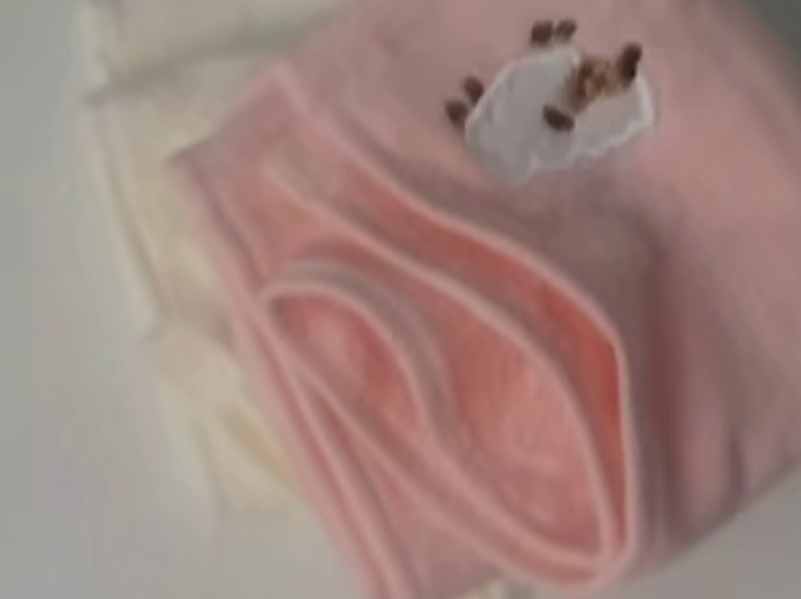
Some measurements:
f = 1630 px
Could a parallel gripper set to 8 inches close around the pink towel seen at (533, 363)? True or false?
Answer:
true
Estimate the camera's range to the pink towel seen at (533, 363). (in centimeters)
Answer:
32.1 centimeters
